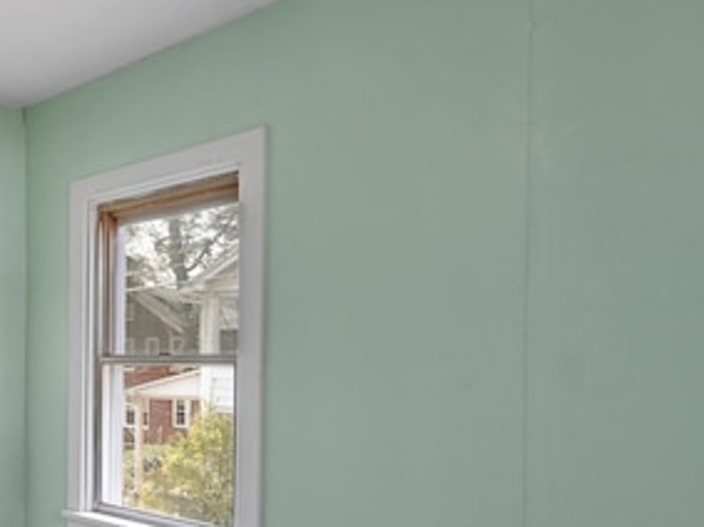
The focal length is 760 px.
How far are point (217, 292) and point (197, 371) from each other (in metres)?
0.35

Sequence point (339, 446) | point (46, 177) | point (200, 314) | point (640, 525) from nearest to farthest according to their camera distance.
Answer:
point (640, 525) < point (339, 446) < point (200, 314) < point (46, 177)

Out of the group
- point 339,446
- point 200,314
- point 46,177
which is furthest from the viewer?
point 46,177

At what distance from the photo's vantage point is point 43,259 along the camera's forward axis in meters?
3.61

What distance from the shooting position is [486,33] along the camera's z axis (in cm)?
251

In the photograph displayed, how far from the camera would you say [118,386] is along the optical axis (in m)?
3.39

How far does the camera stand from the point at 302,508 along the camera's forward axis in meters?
2.63

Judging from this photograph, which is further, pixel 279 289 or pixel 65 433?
pixel 65 433

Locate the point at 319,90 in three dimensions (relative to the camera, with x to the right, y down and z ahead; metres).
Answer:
(-0.14, -0.59, 2.80)

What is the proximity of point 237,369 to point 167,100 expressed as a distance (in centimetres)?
120

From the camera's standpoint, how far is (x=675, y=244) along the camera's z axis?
2152 millimetres

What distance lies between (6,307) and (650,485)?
9.57 feet

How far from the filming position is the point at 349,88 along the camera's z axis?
2739 mm

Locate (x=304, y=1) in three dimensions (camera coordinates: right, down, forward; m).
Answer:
(-0.20, -0.91, 2.88)

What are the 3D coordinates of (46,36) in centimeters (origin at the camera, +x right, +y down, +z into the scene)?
(-124, -92, 301)

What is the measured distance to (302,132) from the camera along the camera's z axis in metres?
2.82

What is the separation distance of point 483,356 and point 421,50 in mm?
982

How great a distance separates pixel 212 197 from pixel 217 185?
6 cm

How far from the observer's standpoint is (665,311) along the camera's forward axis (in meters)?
2.14

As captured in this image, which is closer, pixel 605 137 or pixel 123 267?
pixel 605 137

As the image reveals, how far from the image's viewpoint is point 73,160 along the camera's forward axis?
3.55 meters

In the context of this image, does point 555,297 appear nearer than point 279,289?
Yes

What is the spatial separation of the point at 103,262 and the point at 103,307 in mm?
213
